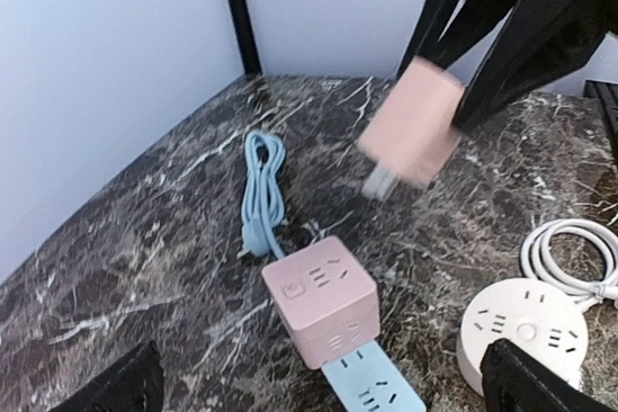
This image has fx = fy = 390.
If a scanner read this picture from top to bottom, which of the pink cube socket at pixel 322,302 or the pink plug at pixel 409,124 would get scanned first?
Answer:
the pink plug
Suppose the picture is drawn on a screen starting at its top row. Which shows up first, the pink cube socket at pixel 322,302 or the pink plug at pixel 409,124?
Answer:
the pink plug
